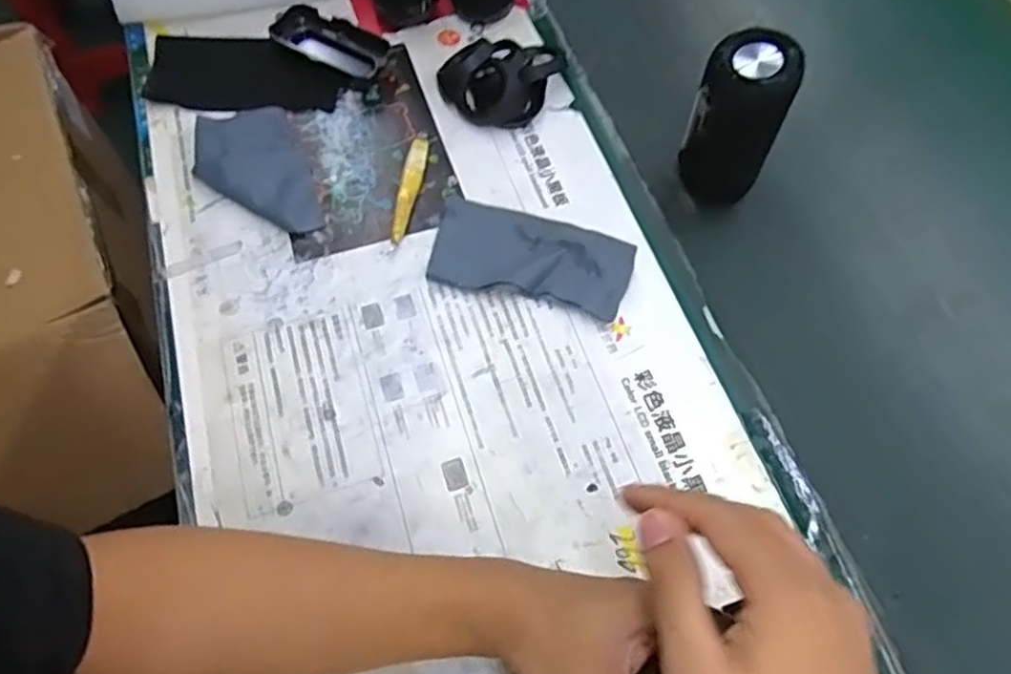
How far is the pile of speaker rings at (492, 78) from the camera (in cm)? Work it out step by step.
Opposite edges: (437, 71), (561, 70)
True size across the view ≈ 11.1 cm
Size in pixels = √((561 − 437)² + (71 − 70)²) = 124 px
Focal length ≈ 690 px
Distance from the camera = focal length × true size ÷ size in pixels = 690 × 11.1 ÷ 124 = 61.8 cm
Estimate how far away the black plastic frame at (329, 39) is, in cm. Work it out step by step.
Opposite edges: (278, 16), (384, 67)
True size across the view ≈ 10.9 cm
Size in pixels = √((384 − 278)² + (67 − 16)²) = 118 px
Distance from the camera = focal length × true size ÷ size in pixels = 690 × 10.9 ÷ 118 = 63.7 cm
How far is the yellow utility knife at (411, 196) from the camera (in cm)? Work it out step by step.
Opposite edges: (422, 137), (395, 244)
True size across the view ≈ 9.2 cm
Size in pixels = √((422 − 395)² + (244 − 137)²) = 110 px
Distance from the camera = focal length × true size ÷ size in pixels = 690 × 9.2 ÷ 110 = 57.7 cm
